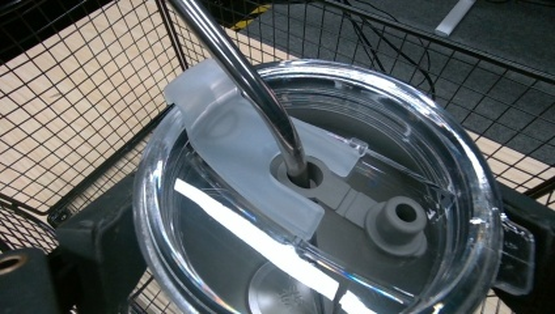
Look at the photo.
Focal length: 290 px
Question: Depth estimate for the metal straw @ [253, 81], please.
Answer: Around 6.6cm.

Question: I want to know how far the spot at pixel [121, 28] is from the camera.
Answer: Around 42.4cm.

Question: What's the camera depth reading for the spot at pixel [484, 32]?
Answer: Around 136.7cm.

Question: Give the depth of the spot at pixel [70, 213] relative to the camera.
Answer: Around 26.6cm.

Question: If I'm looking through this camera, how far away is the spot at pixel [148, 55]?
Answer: Around 38.9cm.

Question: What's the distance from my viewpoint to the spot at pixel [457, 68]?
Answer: Around 124.1cm.

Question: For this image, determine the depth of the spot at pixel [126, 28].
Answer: Around 42.4cm.

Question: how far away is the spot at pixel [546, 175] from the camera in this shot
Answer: Around 28.3cm.

